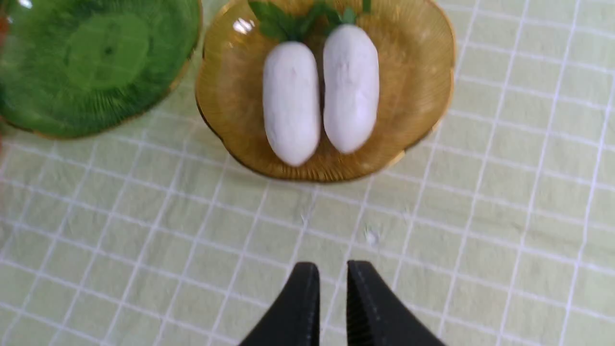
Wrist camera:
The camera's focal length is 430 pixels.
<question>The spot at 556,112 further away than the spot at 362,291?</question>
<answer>yes</answer>
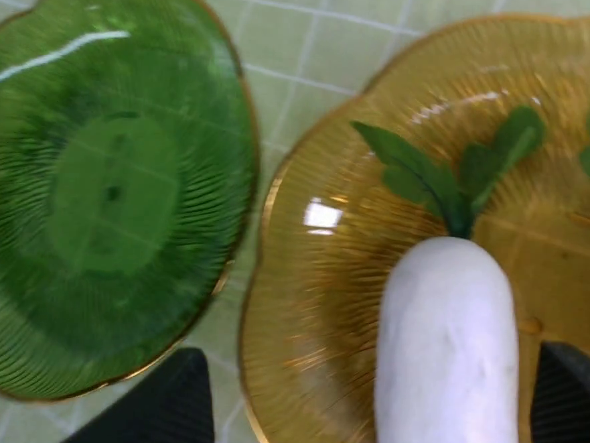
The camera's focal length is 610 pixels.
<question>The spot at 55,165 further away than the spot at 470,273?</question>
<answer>yes</answer>
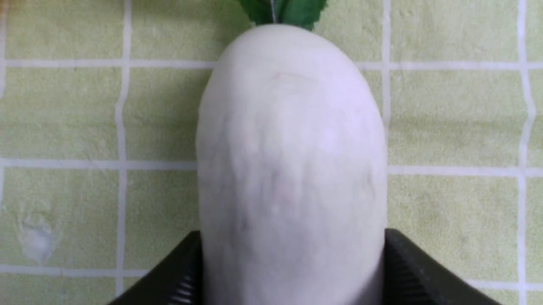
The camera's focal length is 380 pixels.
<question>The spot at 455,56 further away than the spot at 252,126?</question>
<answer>yes</answer>
